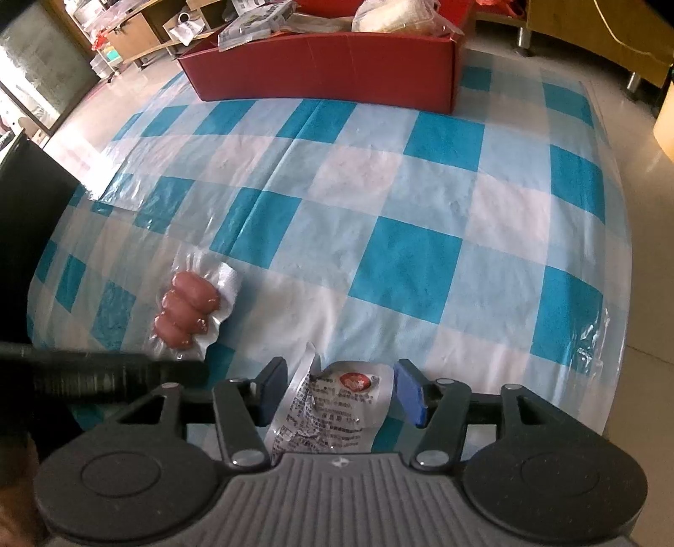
quick q: the spot at <442, 356> farther from cam than the spot at <169, 301>? Return a boolean. -> false
What's the spatial distance between the spot at <472, 237> and the spot at <169, 301>? Tell me briefly. -> Estimated: 19.7 centimeters.
Need depth of the spot at <508, 225> from the camera. Tell me briefly. -> About 17.3 centimeters from the camera.
